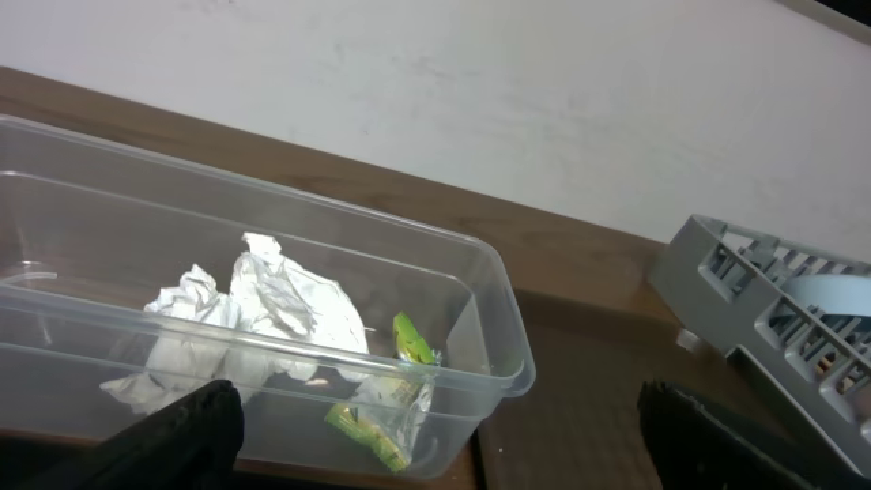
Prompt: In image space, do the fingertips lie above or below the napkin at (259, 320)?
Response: below

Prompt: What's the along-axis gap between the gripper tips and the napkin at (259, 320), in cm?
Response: 13.5 centimetres

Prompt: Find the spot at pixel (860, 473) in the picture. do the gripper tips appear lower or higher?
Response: higher

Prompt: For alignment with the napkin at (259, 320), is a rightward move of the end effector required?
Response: nope

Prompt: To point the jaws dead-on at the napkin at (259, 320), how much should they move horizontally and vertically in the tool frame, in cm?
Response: left by 10.1 centimetres and down by 7.6 centimetres

